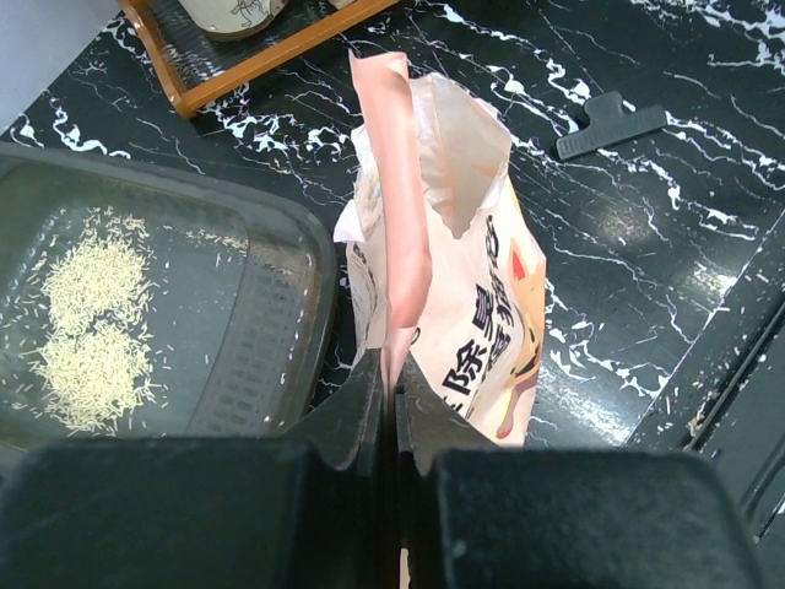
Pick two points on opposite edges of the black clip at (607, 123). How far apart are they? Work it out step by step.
Physical size ~ 4.5 cm
Edges: (598, 96), (614, 143)
Apparent size = sqrt((614 - 598)**2 + (143 - 96)**2) = 50 px
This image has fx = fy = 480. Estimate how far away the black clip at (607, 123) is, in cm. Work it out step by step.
Depth = focal length * physical size / apparent size = 480 * 4.5 / 50 = 43.2 cm
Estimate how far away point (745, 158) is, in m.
0.41
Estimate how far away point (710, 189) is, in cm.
40.7
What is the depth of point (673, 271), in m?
0.39
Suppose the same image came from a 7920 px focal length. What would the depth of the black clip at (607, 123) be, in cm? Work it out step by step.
Depth = focal length * physical size / apparent size = 7920 * 4.5 / 50 = 712.8 cm
